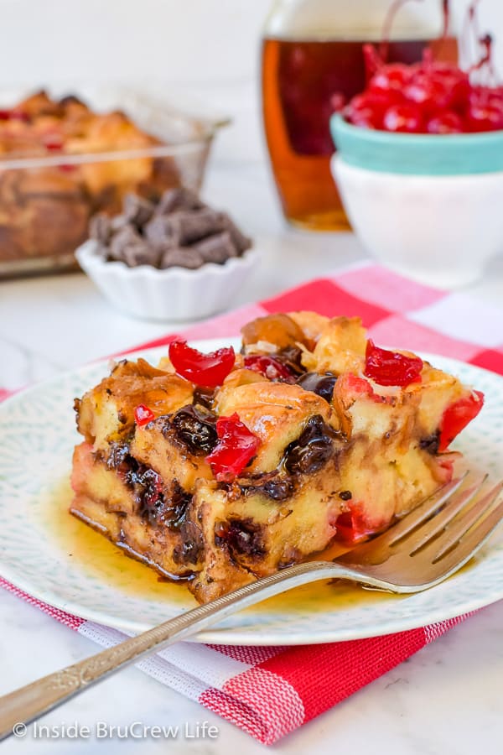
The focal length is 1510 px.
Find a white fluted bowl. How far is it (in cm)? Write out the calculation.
Position in the image: (166, 286)
Opposite edges: (89, 276), (238, 288)
Span in pixels = √((238 − 89)² + (288 − 276)²) = 149 px
True span ≈ 5.9 cm
Distance = focal length × true span / span in pixels = 1510 × 5.9 / 149 = 59.8 cm
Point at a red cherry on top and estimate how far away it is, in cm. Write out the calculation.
Position in the image: (231, 448)
Opposite edges: (223, 481), (238, 415)
Span in pixels = √((238 − 223)² + (481 − 415)²) = 68 px
True span ≈ 1.7 cm
Distance = focal length × true span / span in pixels = 1510 × 1.7 / 68 = 37.8 cm
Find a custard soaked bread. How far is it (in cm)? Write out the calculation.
Position in the image: (261, 450)
Opposite edges: (74, 486), (479, 399)
Span in pixels = √((479 − 74)² + (486 − 399)²) = 414 px
True span ≈ 11.1 cm
Distance = focal length × true span / span in pixels = 1510 × 11.1 / 414 = 40.5 cm
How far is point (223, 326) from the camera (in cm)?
55.5
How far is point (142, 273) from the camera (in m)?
0.583
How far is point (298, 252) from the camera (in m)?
0.712
